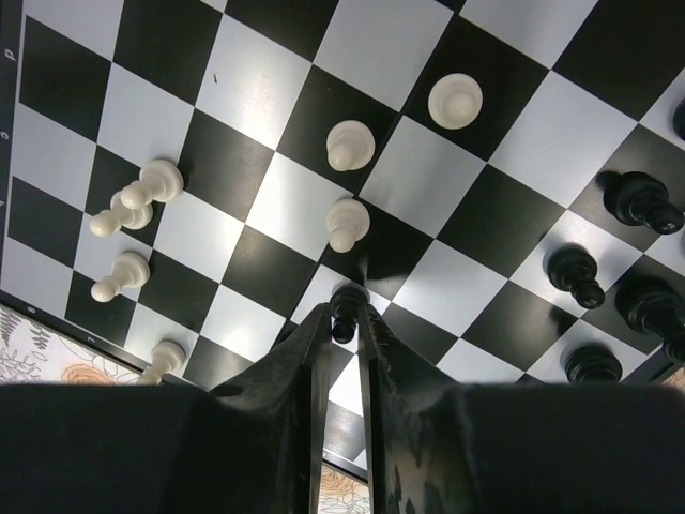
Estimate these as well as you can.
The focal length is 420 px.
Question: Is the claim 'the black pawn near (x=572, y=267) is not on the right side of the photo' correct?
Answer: no

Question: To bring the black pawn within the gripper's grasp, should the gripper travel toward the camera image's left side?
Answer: no

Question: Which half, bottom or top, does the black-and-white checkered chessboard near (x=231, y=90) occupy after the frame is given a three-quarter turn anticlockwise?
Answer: top

